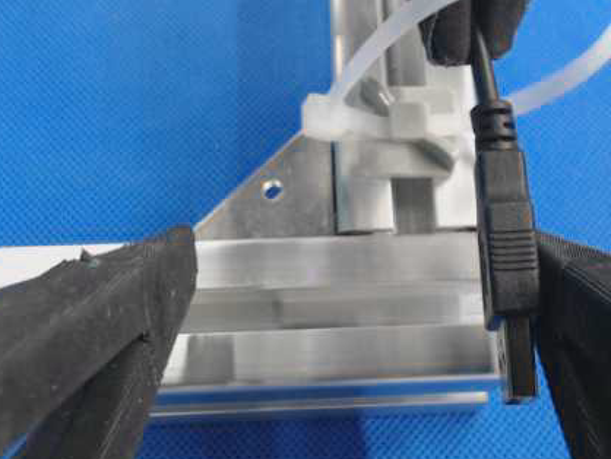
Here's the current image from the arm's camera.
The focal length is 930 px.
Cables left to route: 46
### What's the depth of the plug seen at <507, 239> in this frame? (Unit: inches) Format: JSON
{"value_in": 5.6}

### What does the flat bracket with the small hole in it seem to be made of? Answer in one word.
Metal

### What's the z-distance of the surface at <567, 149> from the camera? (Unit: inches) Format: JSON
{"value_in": 8.5}

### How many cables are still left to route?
46 cables

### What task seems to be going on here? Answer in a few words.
Handling a cable near a frame

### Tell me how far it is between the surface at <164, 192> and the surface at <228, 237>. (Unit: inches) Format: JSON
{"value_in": 1.4}

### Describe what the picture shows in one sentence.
Dark gripper fingers and a black cable with a rectangular plug are seen over a silver metal frame with a white zip tie on it, all against a blue textured surface.

